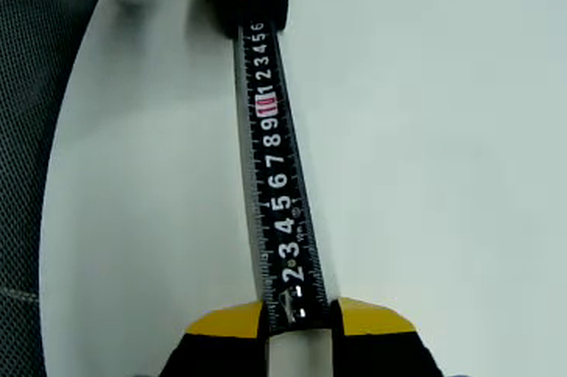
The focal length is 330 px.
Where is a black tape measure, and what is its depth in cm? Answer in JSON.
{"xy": [295, 298], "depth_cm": 11.5}
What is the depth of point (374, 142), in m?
0.162
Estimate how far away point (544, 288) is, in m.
0.121
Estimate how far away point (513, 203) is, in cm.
14.3
